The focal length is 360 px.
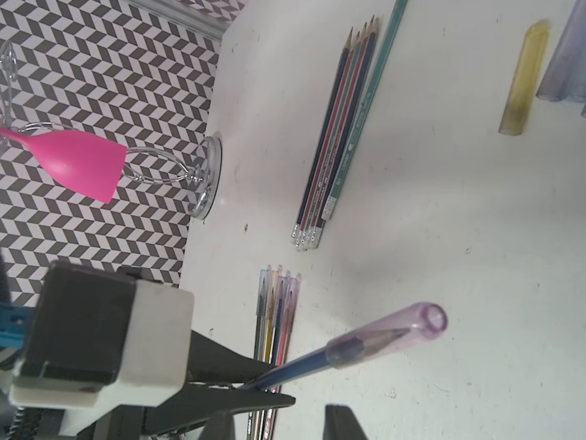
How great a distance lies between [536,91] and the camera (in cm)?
18.2

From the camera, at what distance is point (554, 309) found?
0.523 ft

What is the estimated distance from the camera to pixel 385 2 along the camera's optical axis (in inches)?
11.52

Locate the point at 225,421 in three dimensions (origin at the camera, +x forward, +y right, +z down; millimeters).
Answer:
(82, -16, 44)

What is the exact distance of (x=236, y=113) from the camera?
1.828 ft

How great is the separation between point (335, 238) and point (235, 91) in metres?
0.39

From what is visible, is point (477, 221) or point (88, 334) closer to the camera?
point (88, 334)

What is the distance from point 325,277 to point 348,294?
30 mm

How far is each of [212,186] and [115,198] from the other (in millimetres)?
240

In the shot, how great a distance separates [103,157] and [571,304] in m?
0.47

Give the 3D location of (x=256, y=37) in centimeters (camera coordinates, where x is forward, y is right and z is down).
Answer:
(53.9, -5.6, -25.7)

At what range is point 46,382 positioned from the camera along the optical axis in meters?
0.09

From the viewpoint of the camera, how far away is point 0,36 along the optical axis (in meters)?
0.57

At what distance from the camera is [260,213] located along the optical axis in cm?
41.8

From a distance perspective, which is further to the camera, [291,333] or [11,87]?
[11,87]

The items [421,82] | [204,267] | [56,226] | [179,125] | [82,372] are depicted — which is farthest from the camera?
[179,125]

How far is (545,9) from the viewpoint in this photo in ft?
0.61
